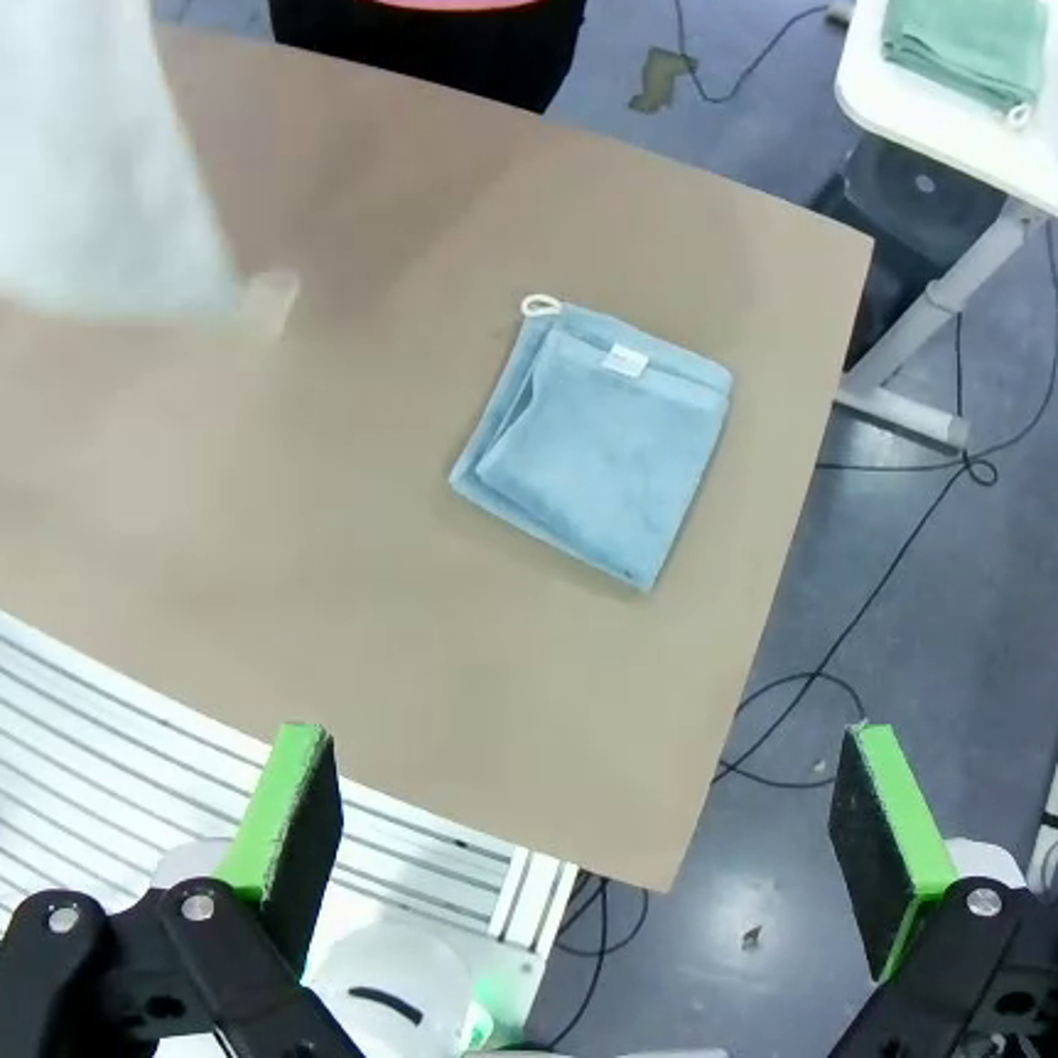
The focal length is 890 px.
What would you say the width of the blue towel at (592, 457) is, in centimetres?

roughly 17.9 centimetres

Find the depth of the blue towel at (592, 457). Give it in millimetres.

Depth: 680 millimetres.

